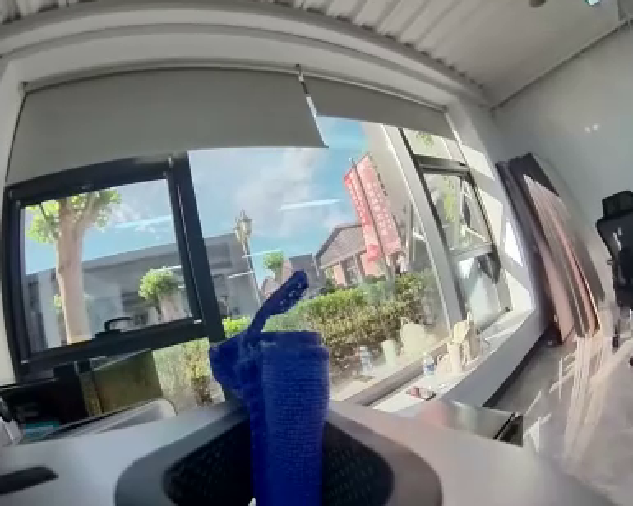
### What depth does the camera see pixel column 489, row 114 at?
Approx. 8.5 ft.

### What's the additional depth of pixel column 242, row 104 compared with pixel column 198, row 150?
Approx. 0.6 ft.

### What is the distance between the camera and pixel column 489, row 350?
Approx. 4.9 ft.

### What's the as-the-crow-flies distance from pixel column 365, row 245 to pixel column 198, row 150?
Approx. 3.8 ft.

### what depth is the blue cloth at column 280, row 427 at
Approx. 0.2 ft.

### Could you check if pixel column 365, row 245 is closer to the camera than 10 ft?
Yes.

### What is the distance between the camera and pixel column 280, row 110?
Approx. 4.6 ft.

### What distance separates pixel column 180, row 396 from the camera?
Approx. 2.9 ft.

